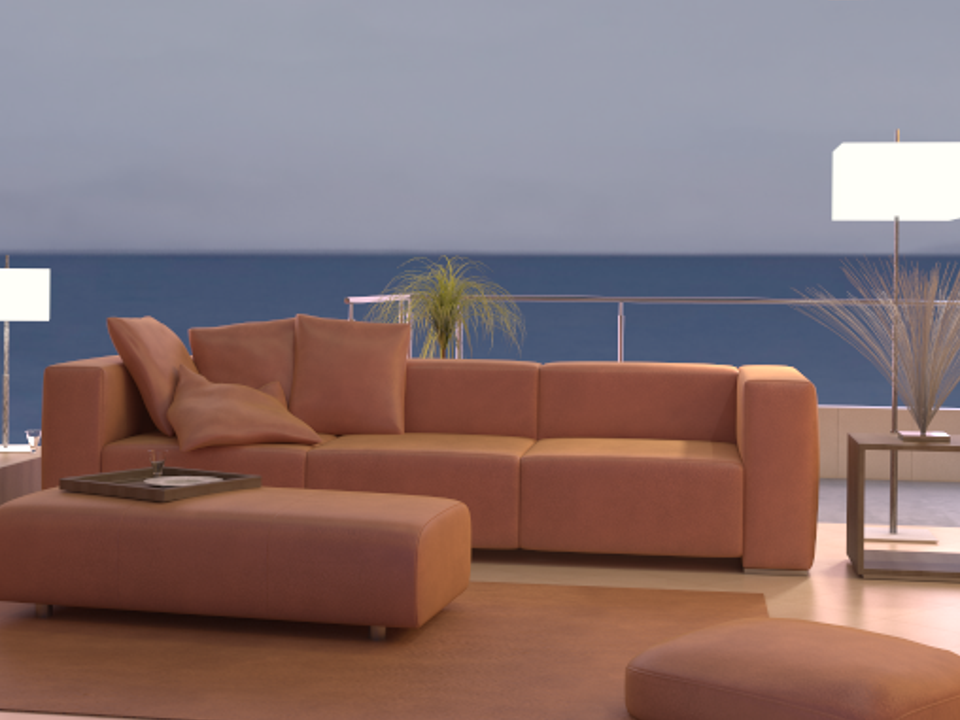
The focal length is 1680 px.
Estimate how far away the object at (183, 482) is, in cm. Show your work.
Opposite edges: (143, 481), (223, 481)
Actual size ≈ 23.9 cm
Size in the image = 223 − 143 = 80 px
Depth = focal length × actual size / size in the image = 1680 × 23.9 / 80 = 501.9 cm
